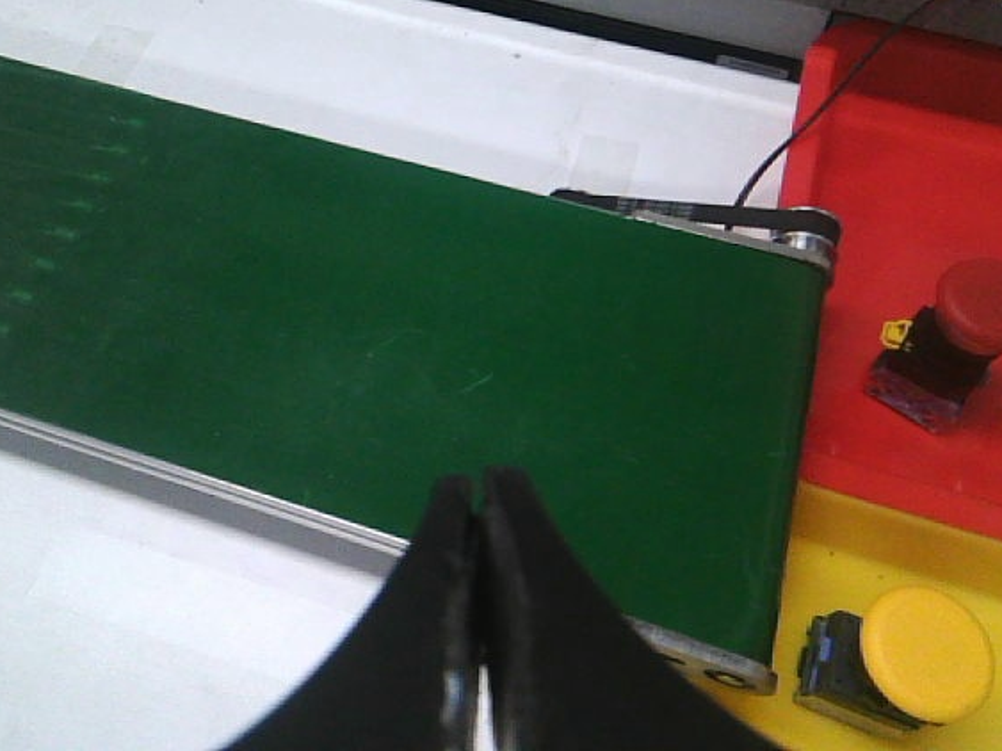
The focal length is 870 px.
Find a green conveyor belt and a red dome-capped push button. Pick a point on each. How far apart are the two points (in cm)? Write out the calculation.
Green conveyor belt: at (323, 324), depth ≈ 32.4 cm
Red dome-capped push button: at (990, 306), depth ≈ 31.4 cm
Difference in the image plane ≈ 23.9 cm
Depth difference = 32.4 - 31.4 = 1.0 cm
Total distance = sqrt(difference in the image plane^2 + depth difference^2) = sqrt(23.9^2 + 1.0^2) = 23.9 cm
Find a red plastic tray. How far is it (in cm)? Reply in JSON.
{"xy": [928, 159], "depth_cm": 44.1}
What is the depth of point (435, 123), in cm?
46.2
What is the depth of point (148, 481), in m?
0.37
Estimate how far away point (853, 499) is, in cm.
32.8
